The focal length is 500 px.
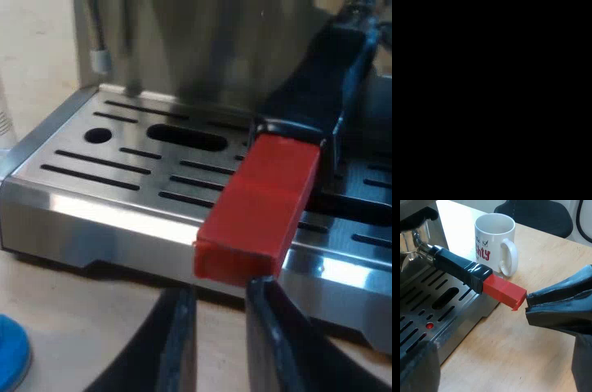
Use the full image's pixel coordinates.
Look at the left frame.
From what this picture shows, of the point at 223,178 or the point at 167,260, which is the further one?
the point at 223,178

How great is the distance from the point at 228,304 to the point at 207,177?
77 millimetres

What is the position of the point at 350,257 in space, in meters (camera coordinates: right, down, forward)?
(0.077, 0.031, 0.247)

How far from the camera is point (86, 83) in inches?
15.21

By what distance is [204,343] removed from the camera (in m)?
0.278

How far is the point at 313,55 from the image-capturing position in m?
0.183

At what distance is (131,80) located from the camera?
368 mm

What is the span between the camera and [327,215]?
28.1 centimetres

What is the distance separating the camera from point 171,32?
332mm

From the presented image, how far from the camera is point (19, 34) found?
59.7 centimetres

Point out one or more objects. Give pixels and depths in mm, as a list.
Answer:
- drip tray (108, 175): 302 mm

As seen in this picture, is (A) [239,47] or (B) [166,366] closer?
(B) [166,366]

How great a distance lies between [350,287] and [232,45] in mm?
171

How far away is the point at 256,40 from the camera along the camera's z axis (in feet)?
1.029

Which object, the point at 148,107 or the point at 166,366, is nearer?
the point at 166,366

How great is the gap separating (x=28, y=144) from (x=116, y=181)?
0.243ft

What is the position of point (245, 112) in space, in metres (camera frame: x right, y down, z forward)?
(0.034, -0.058, 0.347)

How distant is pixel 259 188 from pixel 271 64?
0.672 ft
